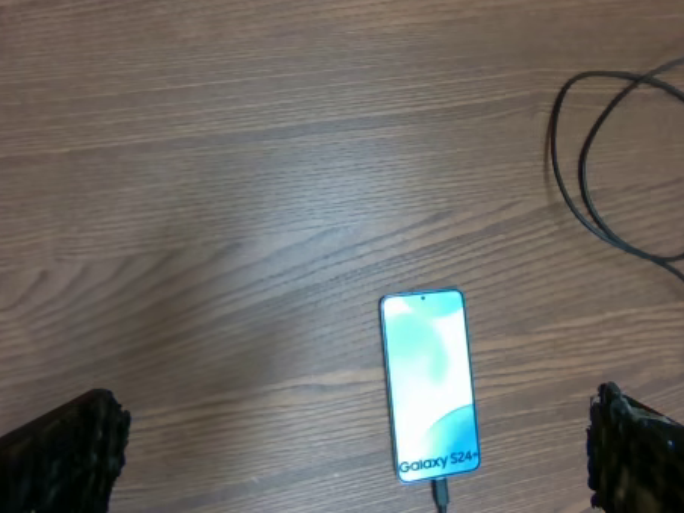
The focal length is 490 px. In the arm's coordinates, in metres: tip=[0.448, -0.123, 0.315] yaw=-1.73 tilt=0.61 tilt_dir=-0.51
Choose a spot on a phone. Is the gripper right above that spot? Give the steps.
Phone: at (422, 315)
Where the gripper would land: (268, 322)
Gap right in the picture ≈ 0.130 m
Gap up in the picture ≈ 0.007 m
Picture right, in the arm's axes = (cos(yaw), sin(yaw)) = (cos(-1.73), sin(-1.73)) = (-0.159, -0.987)
Picture up, in the arm's axes = (-sin(yaw), cos(yaw)) = (0.987, -0.159)
Move = gap right · picture right + gap up · picture up = 0.130 · (-0.159, -0.987) + 0.007 · (0.987, -0.159) = (-0.014, -0.129) m
Goal = tip + move = (0.448, -0.123) + (-0.014, -0.129) = (0.434, -0.252) m
Distance to move = √((-0.014)² + (-0.129)²) = 0.130 m
Lined up (within 0.02 m)? 0.130 ≥ 0.02, so no
